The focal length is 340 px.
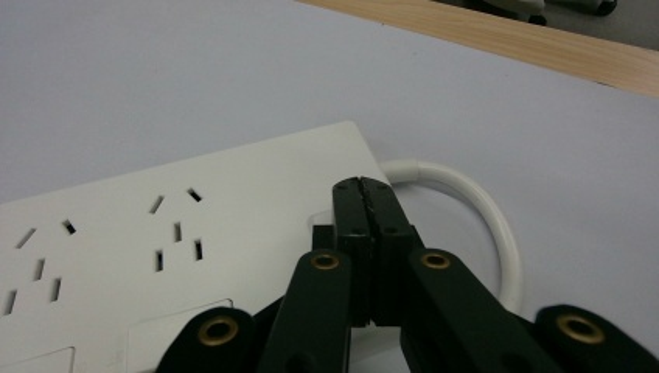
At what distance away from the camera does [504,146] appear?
167 mm

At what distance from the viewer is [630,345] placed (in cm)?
5.2

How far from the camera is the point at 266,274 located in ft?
0.342

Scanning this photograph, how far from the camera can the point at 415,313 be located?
68mm

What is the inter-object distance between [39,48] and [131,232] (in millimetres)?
217

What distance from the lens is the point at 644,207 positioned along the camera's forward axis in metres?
0.143

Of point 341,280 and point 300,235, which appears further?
point 300,235

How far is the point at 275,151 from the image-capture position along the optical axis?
136mm

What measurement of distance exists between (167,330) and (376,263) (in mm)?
64

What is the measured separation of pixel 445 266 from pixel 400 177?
8.2 centimetres

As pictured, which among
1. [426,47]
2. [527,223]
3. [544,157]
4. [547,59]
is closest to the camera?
[527,223]

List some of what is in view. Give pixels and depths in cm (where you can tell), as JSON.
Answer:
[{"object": "white cable", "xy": [487, 213]}, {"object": "power strip", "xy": [156, 233], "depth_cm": 11.5}]

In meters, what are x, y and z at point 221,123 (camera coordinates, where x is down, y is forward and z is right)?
(-0.034, 0.184, -0.059)

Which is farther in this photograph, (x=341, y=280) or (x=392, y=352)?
(x=392, y=352)

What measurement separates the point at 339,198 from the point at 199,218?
0.055 metres

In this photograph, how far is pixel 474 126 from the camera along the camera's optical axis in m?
0.176

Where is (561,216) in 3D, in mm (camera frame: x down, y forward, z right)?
(13, 141, 98)

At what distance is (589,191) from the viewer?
0.149m
